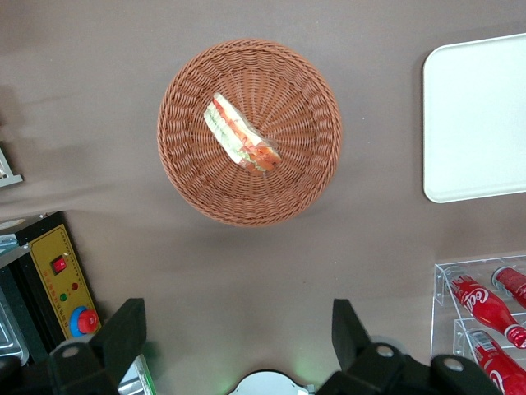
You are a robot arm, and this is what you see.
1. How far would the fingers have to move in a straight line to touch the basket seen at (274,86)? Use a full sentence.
Distance from the claw tips to the basket seen at (274,86) is estimated at 436mm.
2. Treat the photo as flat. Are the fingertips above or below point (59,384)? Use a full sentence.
The fingertips appear above point (59,384) in the photo.
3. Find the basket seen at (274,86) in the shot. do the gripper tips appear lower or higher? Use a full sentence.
The gripper tips are lower in the shot.
